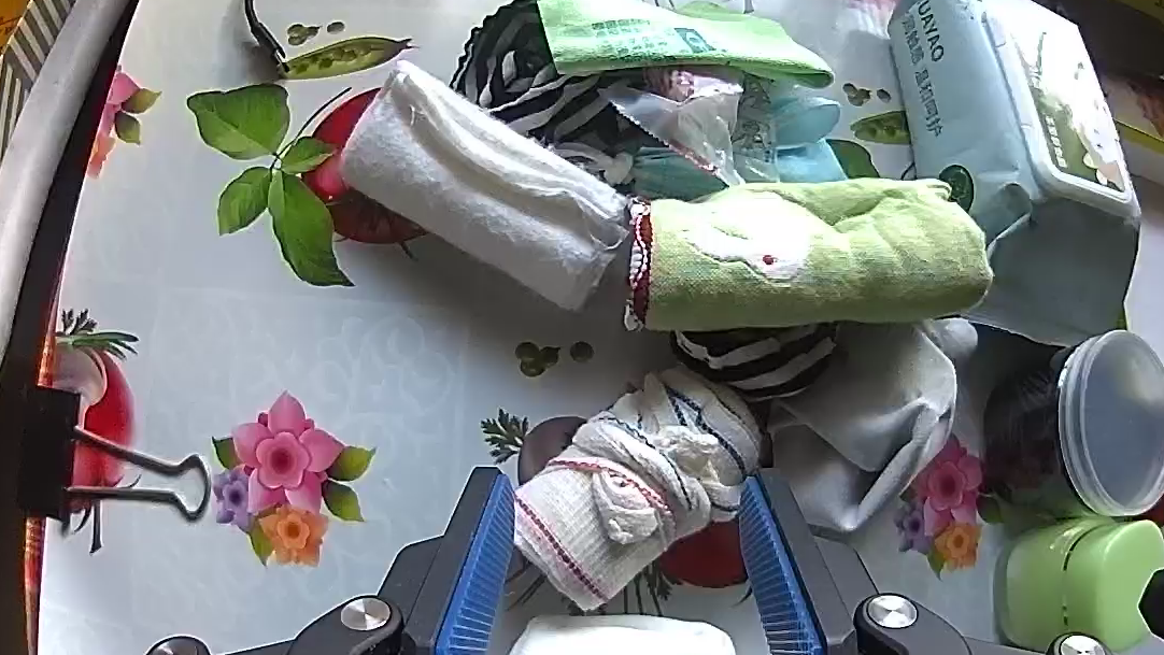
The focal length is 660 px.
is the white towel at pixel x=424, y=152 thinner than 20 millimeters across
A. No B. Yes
A.
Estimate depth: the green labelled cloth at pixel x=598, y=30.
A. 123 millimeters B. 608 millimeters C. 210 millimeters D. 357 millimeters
C.
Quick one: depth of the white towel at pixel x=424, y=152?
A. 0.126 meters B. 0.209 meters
B.
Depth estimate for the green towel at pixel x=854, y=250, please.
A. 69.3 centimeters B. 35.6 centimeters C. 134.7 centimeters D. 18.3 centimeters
D.
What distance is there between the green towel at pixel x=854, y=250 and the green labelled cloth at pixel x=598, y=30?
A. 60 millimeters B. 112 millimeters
B.
